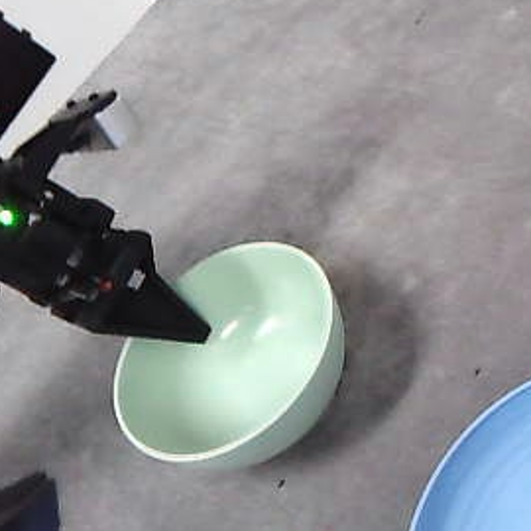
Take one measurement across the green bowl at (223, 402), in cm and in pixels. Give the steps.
True span ≈ 13.2 cm
Edges: (157, 457), (318, 265)
Span in the image = √((318 − 157)² + (457 − 265)²) = 251 px
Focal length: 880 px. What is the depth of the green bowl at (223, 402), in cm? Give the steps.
Distance = focal length × true span ÷ span in the image = 880 × 13.2 ÷ 251 = 46.3 cm
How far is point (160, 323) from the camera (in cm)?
50.1
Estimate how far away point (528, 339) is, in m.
0.462
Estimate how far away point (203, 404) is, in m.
0.510
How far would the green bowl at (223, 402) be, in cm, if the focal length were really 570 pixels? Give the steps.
Distance = focal length × true span ÷ span in the image = 570 × 13.2 ÷ 251 = 30.0 cm
